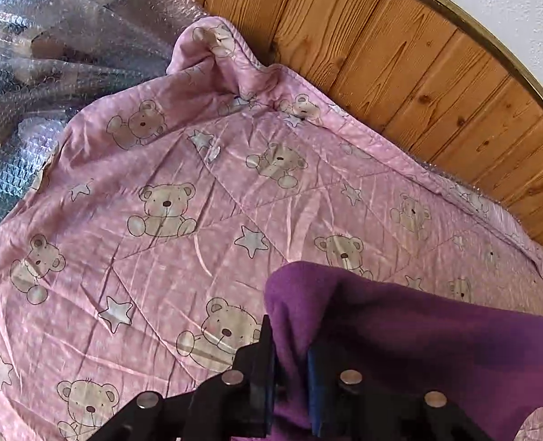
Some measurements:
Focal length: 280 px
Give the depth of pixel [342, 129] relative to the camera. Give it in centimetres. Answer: about 31.9 cm
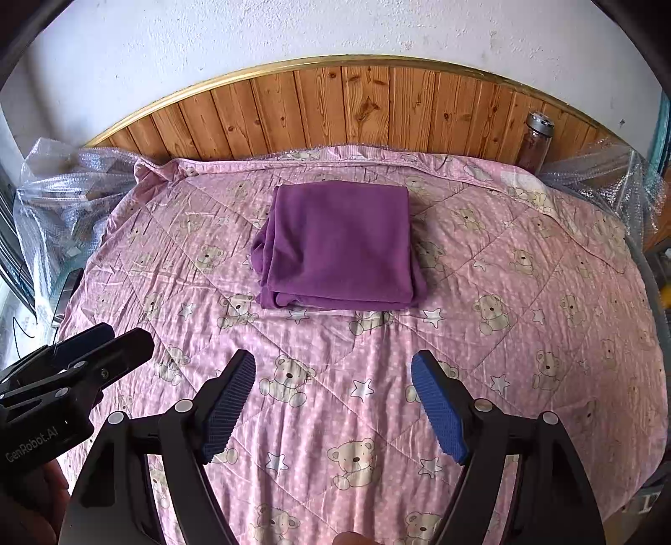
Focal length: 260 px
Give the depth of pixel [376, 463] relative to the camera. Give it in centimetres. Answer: about 22.3 cm
